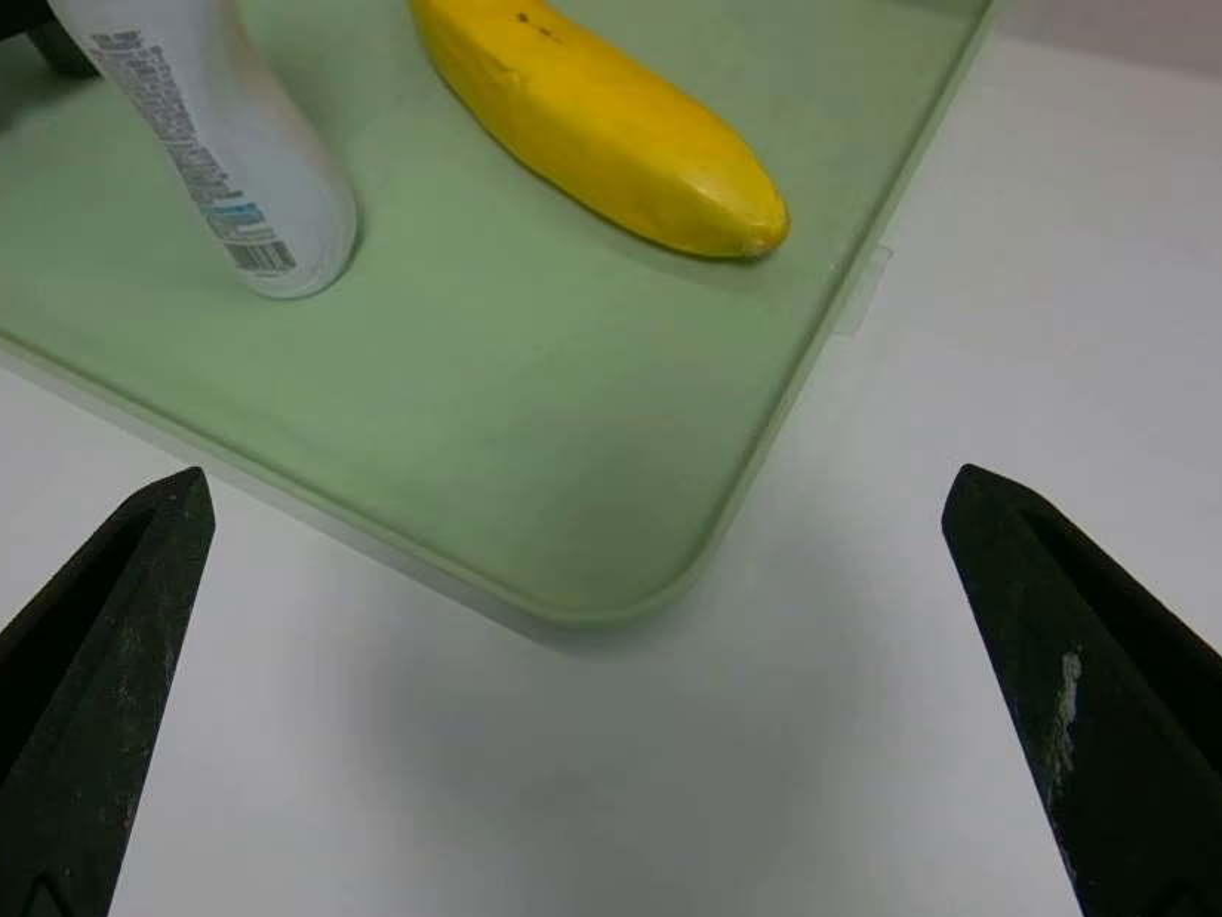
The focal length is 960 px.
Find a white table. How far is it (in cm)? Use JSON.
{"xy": [1090, 341], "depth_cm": 24.3}
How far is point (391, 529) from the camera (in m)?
0.259
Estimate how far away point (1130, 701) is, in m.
0.077
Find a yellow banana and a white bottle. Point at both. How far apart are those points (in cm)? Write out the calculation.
Yellow banana: at (596, 125), depth ≈ 25.6 cm
White bottle: at (225, 141), depth ≈ 23.9 cm
Offset across the image ≈ 9.5 cm
Depth offset = 25.6 - 23.9 = 1.7 cm
Straight-line distance = √(offset across the image² + depth offset²) = √(9.5² + 1.7²) = 9.7 cm
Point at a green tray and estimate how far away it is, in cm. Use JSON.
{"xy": [498, 430], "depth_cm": 26.6}
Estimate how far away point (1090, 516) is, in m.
0.227
